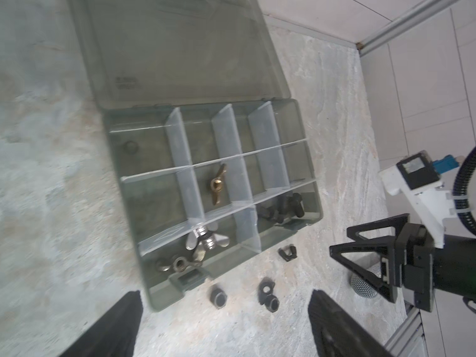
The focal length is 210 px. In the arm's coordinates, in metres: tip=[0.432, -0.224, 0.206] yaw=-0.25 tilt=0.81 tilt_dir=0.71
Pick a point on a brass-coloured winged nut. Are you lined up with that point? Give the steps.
Brass-coloured winged nut: at (217, 183)
Spot straight below the gripper: (142, 250)
Offset right in the picture ~ 0.099 m
Offset up in the picture ~ 0.082 m
Picture right, in the arm's axes = (cos(yaw), sin(yaw)) = (cos(-0.25), sin(-0.25)) = (0.969, -0.247)
Picture up, in the arm's axes = (-sin(yaw), cos(yaw)) = (0.247, 0.969)
Move = offset right * picture right + offset up * picture up = 0.099 * (0.969, -0.247) + 0.082 * (0.247, 0.969) = (0.116, 0.055) m
Target = tip + move = (0.432, -0.224) + (0.116, 0.055) = (0.548, -0.169) m
Length of the move = sqrt(0.116**2 + 0.055**2) = 0.128 m
Lined up (within 0.02 m)? 0.128 >= 0.02, so no
